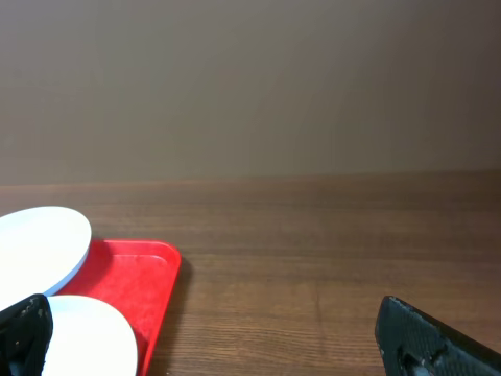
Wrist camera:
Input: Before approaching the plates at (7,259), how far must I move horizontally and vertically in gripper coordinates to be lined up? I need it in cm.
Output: Left by 26.3 cm; down by 18.9 cm
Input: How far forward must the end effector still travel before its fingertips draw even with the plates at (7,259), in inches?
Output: About 10.8 in
